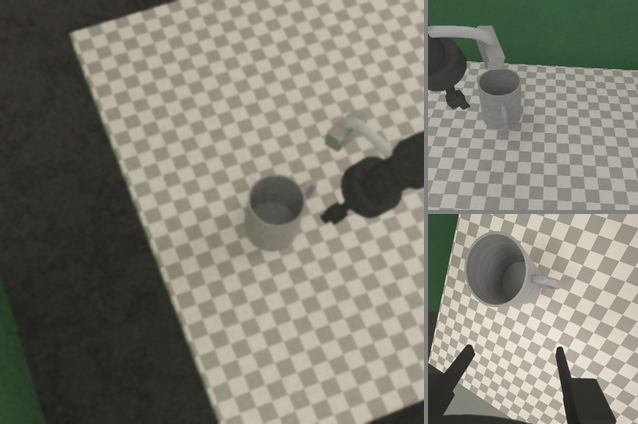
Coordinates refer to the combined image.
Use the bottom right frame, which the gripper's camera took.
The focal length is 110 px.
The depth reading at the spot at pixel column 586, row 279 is 18.8cm.
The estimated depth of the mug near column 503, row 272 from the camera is 21.2cm.
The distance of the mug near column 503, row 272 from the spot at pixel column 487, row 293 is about 7.2cm.
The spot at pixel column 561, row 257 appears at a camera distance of 19.2cm.
